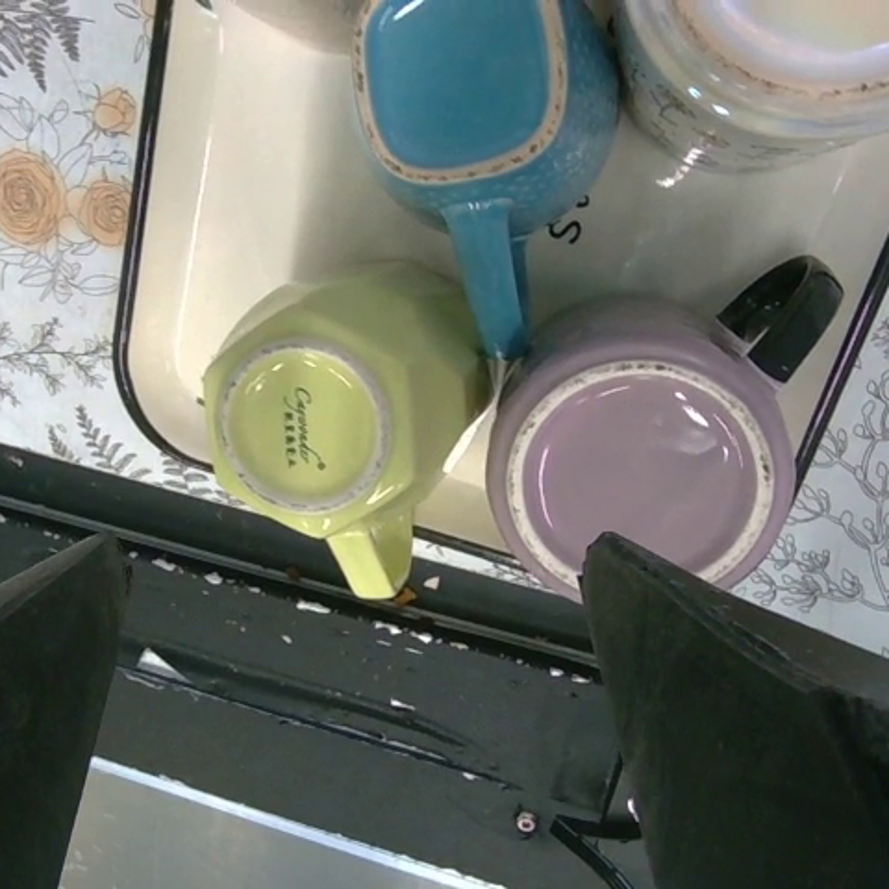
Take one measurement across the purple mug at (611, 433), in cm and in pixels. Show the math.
Physical span ≈ 7.7 cm
Endpoints: (489, 444), (783, 419)
Span in the image = √((783 - 489)² + (444 - 419)²) = 295 px
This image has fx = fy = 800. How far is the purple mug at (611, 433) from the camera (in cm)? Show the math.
Distance = focal length × physical span / span in the image = 800 × 7.7 / 295 = 20.9 cm
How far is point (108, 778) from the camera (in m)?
0.42
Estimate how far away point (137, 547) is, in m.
0.38
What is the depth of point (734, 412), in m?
0.21
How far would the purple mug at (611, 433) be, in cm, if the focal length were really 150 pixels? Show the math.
Distance = focal length × physical span / span in the image = 150 × 7.7 / 295 = 3.9 cm
